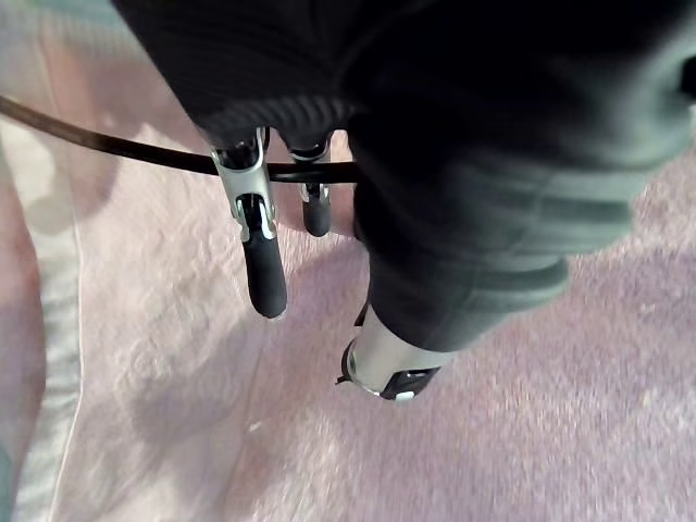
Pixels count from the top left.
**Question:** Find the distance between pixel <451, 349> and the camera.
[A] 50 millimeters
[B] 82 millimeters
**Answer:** B

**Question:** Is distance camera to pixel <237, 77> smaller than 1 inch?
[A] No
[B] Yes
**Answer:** A

